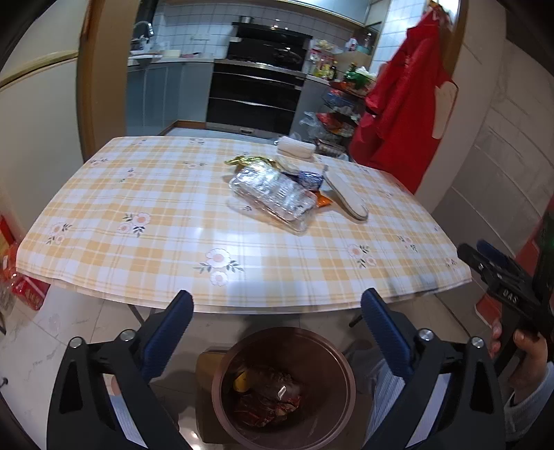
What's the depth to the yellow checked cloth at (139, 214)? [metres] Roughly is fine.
0.35
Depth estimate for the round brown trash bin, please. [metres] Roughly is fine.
0.43
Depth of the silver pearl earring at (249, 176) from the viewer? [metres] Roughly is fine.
No silver pearl earring in this image
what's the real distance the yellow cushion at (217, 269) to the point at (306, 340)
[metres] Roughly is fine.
Can't see any yellow cushion
